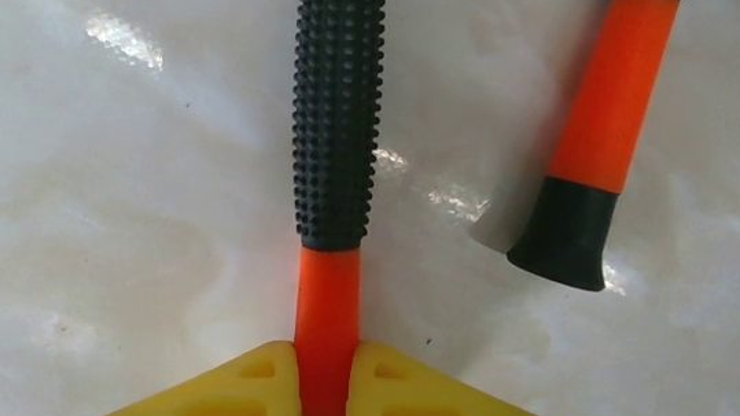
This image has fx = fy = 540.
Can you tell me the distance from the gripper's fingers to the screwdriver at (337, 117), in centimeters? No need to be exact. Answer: 5cm
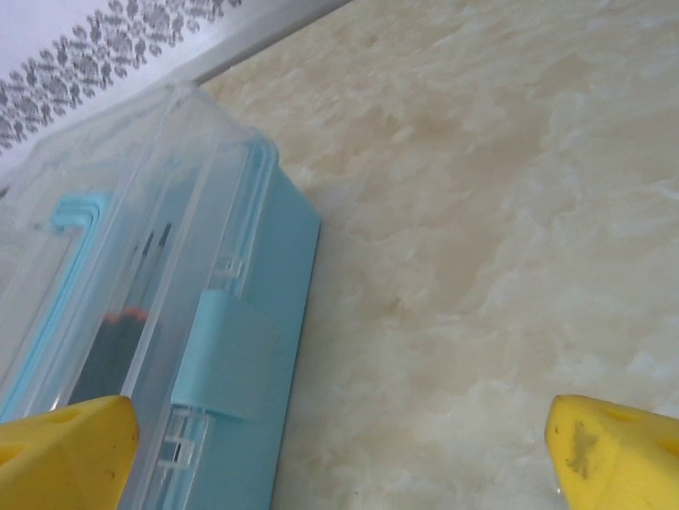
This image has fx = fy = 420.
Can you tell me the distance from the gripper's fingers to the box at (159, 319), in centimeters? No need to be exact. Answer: 11cm
